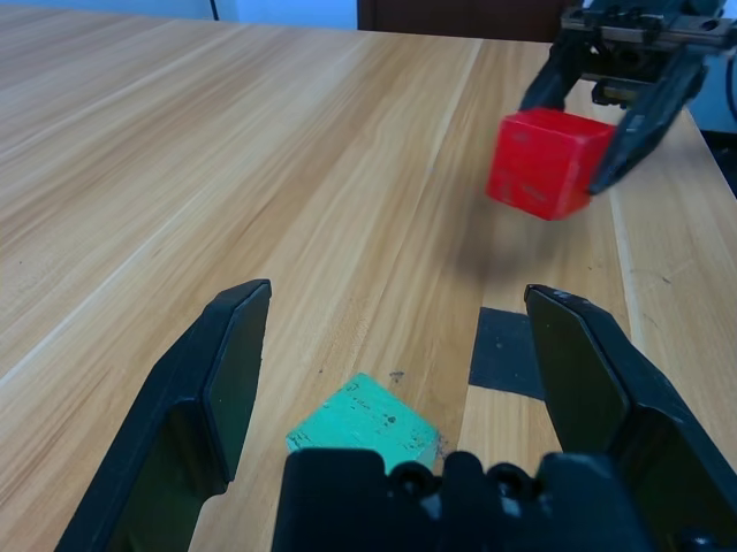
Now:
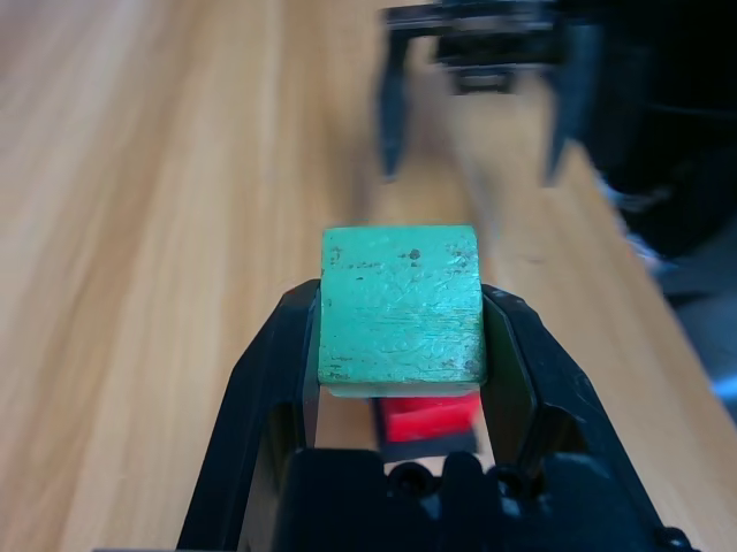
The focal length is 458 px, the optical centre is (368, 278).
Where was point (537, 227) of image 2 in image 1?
[673, 253]
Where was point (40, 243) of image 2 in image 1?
[248, 173]
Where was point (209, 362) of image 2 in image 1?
[345, 272]
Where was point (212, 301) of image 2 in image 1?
[360, 235]
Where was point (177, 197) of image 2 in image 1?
[354, 166]
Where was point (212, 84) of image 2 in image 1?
[403, 104]
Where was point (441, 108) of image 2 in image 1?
hidden
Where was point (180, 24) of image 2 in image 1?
[389, 65]
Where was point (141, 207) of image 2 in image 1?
[325, 167]
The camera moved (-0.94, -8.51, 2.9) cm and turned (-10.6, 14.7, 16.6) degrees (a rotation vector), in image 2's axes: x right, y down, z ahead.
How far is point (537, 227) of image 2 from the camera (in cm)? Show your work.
Same point in image 1: (673, 253)
Lens distortion: small
With the camera's turn undone = (673, 253) rotated by (10.6, -14.7, -16.6) degrees = (506, 111)
Shift in y = 111 - 227 = -116 px
Pixels from centre = 111 - 278 = -167 px
Depth = (focal length · move down - pixels from centre · move ahead) / shift = (458 · (-8.51) - (-167) · 2.9) / (-116) = (-3897.58 - (-484.3)) / (-116) = -3413.28 / (-116) = 29.4 cm
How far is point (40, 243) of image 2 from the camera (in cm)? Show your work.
Same point in image 1: (248, 173)
Lens distortion: small
With the camera's turn undone = (248, 173) rotated by (10.6, -14.7, -16.6) degrees = (55, 126)
Shift in y = 126 - 243 = -117 px
Pixels from centre = 126 - 278 = -152 px
Depth = (focal length · move down - pixels from centre · move ahead) / shift = (458 · (-8.51) - (-152) · 2.9) / (-117) = (-3897.58 - (-440.8)) / (-117) = -3456.78 / (-117) = 29.5 cm
